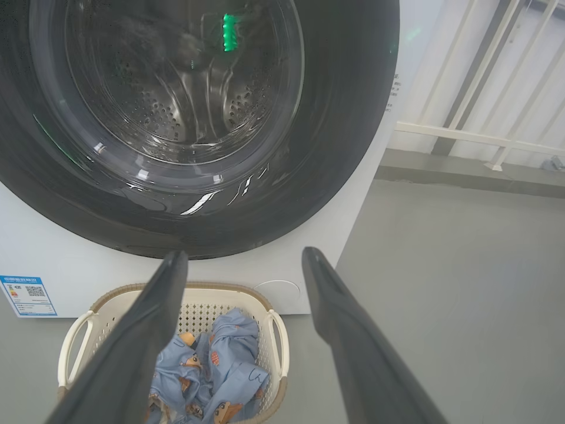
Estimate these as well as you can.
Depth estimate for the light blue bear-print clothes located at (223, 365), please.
41.3 centimetres.

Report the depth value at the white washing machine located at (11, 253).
38.8 centimetres.

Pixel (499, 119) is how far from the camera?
141.7 centimetres.

